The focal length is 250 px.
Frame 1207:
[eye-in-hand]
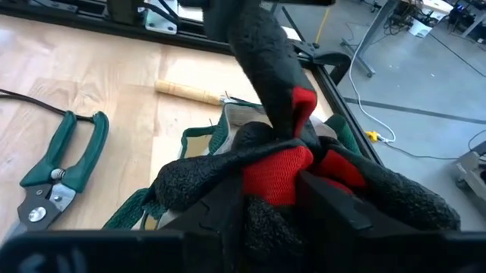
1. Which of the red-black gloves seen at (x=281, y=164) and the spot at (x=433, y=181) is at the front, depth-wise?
The red-black gloves seen at (x=281, y=164)
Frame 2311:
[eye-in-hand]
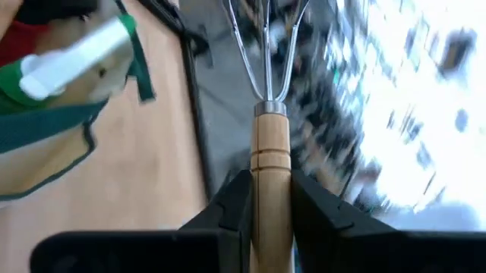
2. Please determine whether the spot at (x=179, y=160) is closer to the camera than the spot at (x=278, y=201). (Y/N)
N
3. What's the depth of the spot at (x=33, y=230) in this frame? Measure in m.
0.22 meters
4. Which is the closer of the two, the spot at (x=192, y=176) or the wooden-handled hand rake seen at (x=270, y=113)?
The wooden-handled hand rake seen at (x=270, y=113)
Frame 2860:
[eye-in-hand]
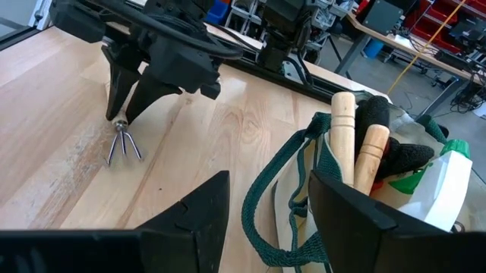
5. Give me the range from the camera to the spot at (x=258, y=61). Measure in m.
0.50 meters
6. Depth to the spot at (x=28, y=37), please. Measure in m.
0.35 meters
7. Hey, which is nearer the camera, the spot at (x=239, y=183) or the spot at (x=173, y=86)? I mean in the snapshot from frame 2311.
The spot at (x=239, y=183)
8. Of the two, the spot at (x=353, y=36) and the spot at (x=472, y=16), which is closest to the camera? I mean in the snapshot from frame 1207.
The spot at (x=353, y=36)
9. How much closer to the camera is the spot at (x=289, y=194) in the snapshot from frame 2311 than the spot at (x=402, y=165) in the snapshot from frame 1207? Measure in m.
1.69 meters
